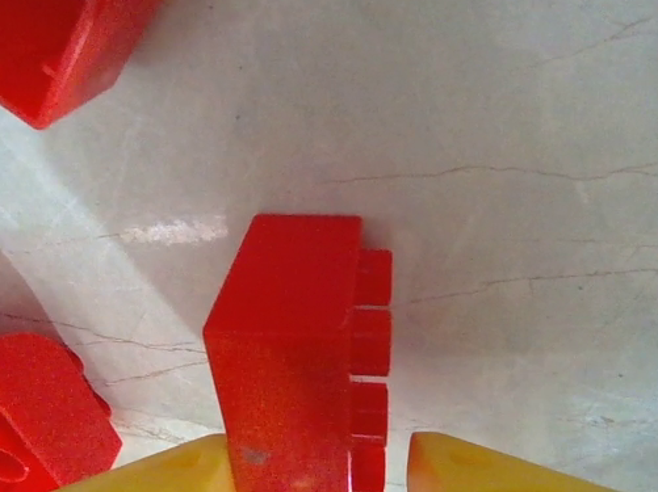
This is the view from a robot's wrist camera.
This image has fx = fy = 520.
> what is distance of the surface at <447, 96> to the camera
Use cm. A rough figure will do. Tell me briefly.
It's about 8 centimetres away.
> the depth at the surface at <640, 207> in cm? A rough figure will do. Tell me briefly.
It's 8 centimetres away.
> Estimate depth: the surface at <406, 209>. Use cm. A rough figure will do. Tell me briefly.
The depth is 9 centimetres.
